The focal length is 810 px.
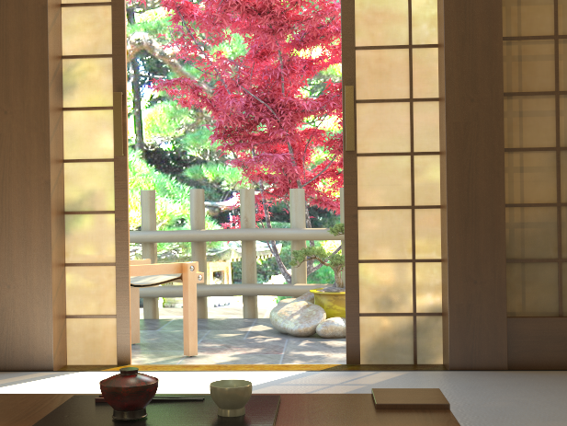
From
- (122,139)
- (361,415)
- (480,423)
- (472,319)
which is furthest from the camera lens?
(122,139)

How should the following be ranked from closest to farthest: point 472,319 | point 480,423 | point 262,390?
1. point 480,423
2. point 262,390
3. point 472,319

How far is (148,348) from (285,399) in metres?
3.60

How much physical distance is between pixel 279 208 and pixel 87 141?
6.22 m

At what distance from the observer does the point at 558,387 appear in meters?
3.21

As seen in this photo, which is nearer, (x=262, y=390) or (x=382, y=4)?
(x=262, y=390)

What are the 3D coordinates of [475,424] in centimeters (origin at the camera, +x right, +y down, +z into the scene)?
(62, 69, 266)

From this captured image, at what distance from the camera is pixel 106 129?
12.8 ft

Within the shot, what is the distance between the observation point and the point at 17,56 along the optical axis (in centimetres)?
371

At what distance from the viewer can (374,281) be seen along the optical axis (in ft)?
12.6

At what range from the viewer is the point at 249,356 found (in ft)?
15.3

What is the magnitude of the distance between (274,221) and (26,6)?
6.50 metres

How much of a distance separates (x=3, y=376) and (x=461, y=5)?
2598 millimetres

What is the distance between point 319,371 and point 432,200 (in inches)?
37.6

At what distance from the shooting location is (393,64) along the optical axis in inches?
151

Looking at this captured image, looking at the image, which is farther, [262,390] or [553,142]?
[553,142]

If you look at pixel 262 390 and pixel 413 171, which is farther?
pixel 413 171

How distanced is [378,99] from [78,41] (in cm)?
146

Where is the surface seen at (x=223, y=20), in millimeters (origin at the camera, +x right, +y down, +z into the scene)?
(-460, -1476, 6265)

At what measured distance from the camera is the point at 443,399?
4.84ft

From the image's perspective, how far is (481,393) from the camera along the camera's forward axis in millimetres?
3129

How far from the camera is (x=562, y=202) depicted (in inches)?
145

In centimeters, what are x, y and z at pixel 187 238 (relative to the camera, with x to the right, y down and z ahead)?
(-76, 20, 637)
